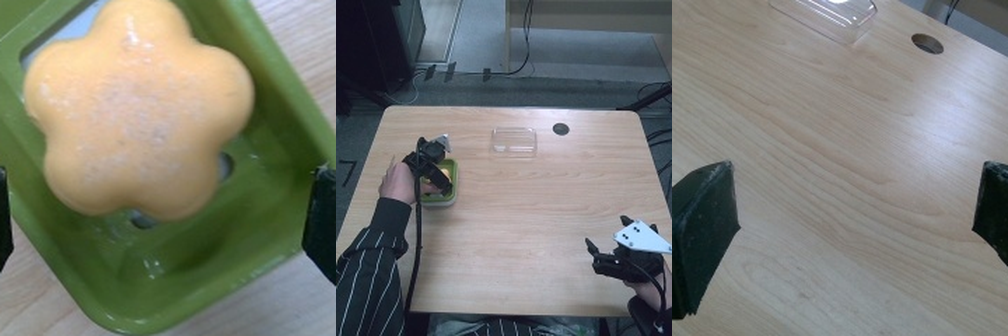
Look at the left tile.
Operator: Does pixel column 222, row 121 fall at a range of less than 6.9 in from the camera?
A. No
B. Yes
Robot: B
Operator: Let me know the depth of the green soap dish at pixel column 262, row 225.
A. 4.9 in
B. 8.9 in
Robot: A
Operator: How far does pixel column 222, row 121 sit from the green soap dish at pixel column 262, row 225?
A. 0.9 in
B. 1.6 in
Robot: B
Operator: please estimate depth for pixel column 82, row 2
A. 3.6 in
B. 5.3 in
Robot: B
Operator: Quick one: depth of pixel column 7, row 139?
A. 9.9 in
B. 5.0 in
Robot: B
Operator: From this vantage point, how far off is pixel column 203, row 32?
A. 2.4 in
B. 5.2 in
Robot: B
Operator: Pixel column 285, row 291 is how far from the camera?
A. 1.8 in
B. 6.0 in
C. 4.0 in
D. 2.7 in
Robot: B
